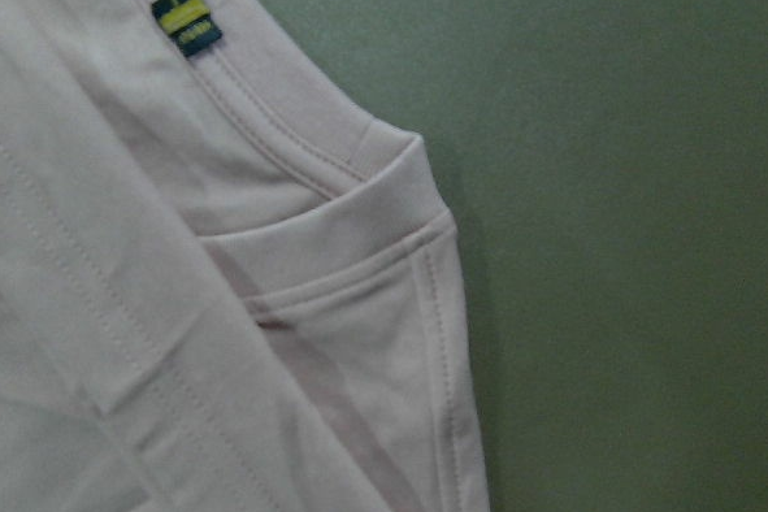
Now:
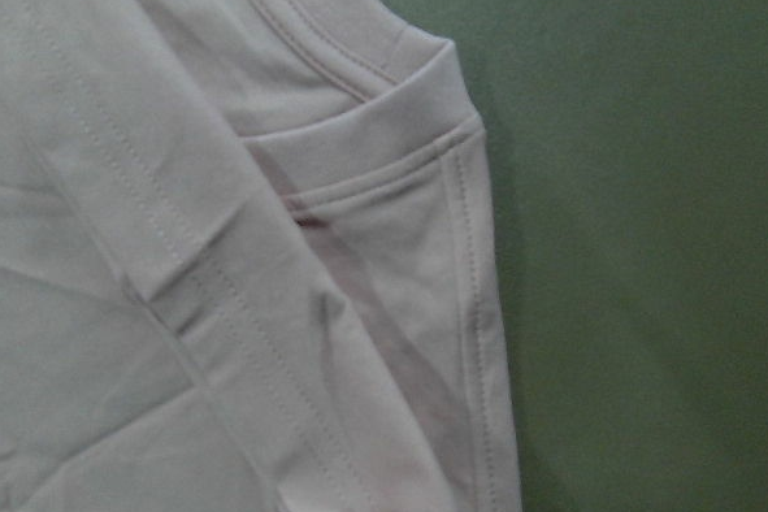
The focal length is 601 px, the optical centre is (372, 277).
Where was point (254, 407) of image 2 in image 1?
out of view
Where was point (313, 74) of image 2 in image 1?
[276, 170]
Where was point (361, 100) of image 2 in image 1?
[327, 197]
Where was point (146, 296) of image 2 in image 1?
[104, 410]
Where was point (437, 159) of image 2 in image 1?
[406, 257]
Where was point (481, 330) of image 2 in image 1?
[456, 437]
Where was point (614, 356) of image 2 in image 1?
[595, 461]
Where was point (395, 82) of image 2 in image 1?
[361, 178]
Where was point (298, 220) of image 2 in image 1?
[261, 323]
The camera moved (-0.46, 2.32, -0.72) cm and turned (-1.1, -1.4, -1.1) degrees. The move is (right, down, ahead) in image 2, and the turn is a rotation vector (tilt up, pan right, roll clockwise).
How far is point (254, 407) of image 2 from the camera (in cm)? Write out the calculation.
Match in image 1: out of view, so can't triangulate
Depth ~ 15.8 cm
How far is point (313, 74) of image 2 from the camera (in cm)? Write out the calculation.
Match in image 1: (276, 170)
Lens distortion: small
Corrected for the turn = (276, 170) rotated by (1.1, 1.4, 1.1) degrees = (293, 157)
Shift in y = 157 - 74 = 83 px
Pixels from centre = 157 - 277 = -120 px
Depth = (focal length * move down - pixels from centre * move ahead) / shift = (601 * 2.32 - (-120) * (-0.72)) / 83 = (1394.32 - 86.4) / 83 = 1307.92 / 83 = 15.8 cm
